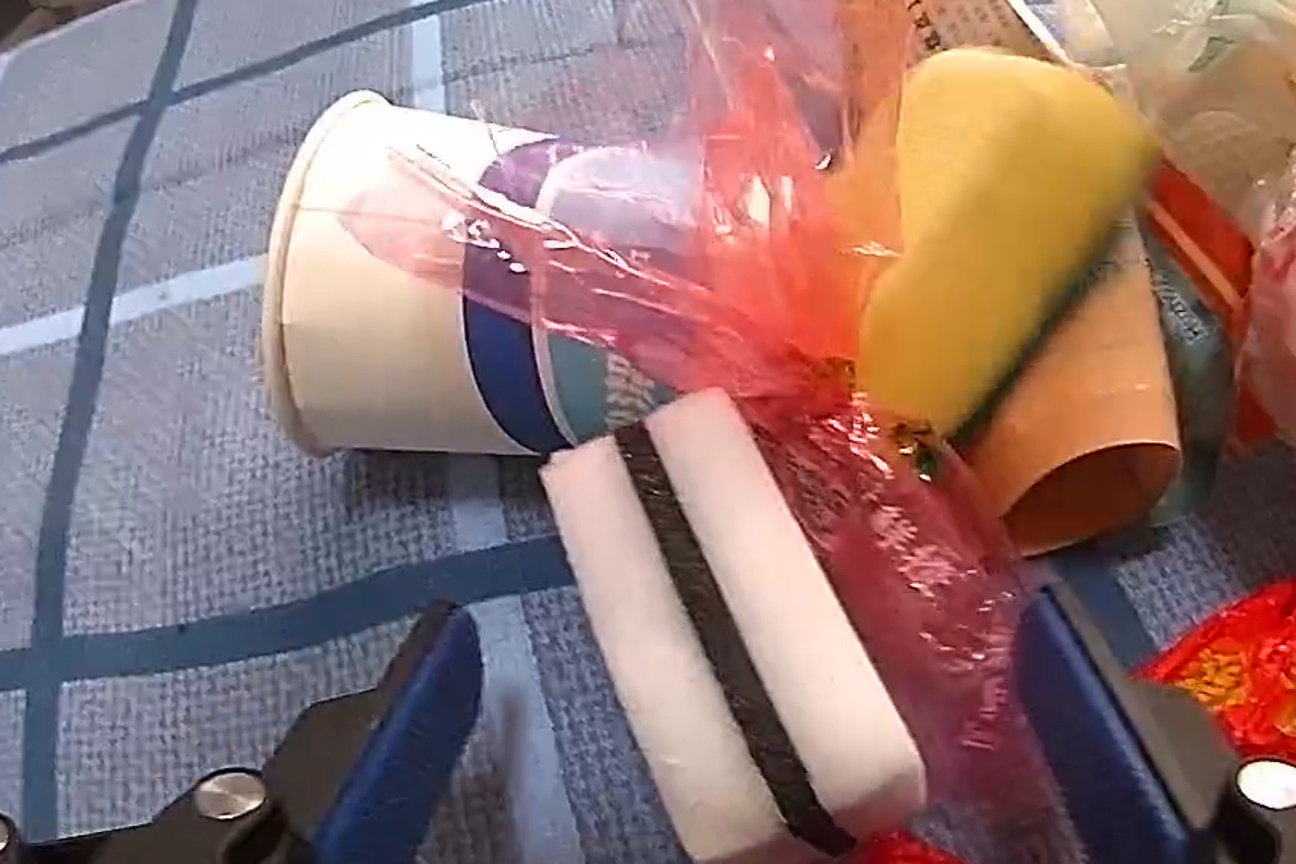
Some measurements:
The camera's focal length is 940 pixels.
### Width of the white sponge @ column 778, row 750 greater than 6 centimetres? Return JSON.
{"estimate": false}

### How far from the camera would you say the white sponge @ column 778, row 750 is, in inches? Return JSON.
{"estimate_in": 3.7}

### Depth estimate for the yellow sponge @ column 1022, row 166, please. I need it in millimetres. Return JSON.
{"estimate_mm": 134}

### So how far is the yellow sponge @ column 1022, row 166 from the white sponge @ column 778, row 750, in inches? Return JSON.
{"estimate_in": 3.5}

